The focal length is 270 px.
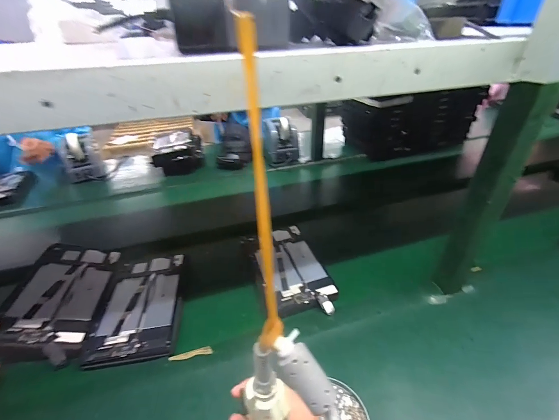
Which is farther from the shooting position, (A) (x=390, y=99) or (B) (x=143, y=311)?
(A) (x=390, y=99)

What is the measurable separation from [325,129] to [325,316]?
98.5cm

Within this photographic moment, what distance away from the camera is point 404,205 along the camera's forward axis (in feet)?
3.747

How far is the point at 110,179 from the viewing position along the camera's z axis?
1.087 meters

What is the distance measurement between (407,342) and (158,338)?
439mm

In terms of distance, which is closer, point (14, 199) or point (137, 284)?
point (137, 284)

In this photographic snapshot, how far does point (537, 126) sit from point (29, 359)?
2.703ft

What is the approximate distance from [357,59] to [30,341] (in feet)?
2.108

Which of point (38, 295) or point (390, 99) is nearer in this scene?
point (38, 295)

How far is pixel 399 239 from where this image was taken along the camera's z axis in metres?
1.177

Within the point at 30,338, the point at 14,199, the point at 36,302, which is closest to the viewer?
the point at 30,338

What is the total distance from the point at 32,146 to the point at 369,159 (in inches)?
52.30

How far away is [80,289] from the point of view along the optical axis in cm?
55.8

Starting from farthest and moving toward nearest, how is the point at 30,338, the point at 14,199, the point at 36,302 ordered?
the point at 14,199 > the point at 36,302 > the point at 30,338

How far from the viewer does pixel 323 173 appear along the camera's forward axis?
1.162m

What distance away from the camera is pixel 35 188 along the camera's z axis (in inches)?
41.80

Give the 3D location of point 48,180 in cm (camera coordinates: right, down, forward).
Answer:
(-93.2, -11.8, 110.6)

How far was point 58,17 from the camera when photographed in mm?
574

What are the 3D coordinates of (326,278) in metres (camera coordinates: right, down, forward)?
(0.100, 0.147, 0.585)

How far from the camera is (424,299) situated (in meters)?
0.562

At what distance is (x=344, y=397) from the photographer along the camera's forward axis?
15.99 inches

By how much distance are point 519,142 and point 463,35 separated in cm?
17.0

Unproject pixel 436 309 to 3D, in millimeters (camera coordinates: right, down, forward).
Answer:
(312, 197, 543)
